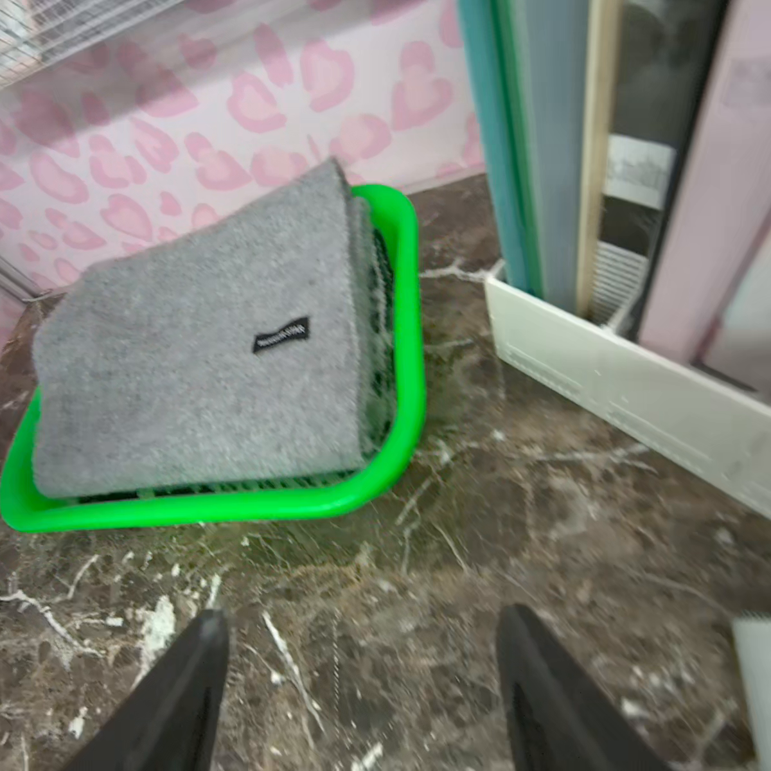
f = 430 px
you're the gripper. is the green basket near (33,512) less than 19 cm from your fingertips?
No
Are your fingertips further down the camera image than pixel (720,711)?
No
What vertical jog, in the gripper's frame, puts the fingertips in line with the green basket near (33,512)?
14.8 cm down
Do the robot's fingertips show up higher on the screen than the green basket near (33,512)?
No
